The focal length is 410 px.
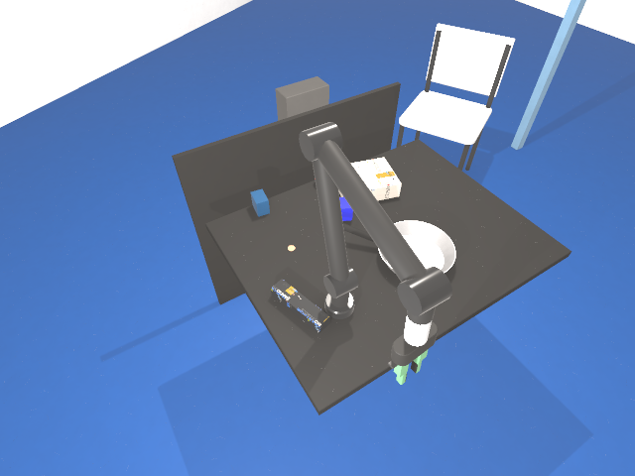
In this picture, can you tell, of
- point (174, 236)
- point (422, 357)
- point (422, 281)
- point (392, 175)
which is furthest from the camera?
point (174, 236)

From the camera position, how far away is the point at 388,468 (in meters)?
1.548

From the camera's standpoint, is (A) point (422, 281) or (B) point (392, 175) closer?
(A) point (422, 281)

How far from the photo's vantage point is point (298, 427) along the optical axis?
164.7cm

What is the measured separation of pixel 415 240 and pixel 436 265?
11.5 cm

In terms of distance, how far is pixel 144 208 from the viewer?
251.2cm

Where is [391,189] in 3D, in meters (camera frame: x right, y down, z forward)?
(0.265, -0.172, 1.469)

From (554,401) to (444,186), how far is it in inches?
40.50

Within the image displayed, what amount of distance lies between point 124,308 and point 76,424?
549mm

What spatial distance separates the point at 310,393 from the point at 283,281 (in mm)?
328

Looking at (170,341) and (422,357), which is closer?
(422,357)

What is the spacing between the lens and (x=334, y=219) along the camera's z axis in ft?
3.144

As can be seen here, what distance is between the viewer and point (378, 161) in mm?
1549

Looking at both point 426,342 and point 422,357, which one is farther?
point 422,357

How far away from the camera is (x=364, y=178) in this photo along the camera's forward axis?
58.20 inches

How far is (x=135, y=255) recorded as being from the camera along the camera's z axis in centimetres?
226.0

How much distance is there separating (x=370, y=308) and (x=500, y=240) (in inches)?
20.65

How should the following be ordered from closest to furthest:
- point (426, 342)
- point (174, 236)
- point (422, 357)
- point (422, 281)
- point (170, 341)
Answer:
1. point (422, 281)
2. point (426, 342)
3. point (422, 357)
4. point (170, 341)
5. point (174, 236)

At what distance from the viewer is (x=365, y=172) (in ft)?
4.938

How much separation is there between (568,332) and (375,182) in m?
1.255

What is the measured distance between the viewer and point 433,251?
4.339ft

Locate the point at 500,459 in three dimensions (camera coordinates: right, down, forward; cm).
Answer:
(69.9, 84.6, 156.7)

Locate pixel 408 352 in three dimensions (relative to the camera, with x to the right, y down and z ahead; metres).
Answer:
(0.181, 0.228, 0.818)
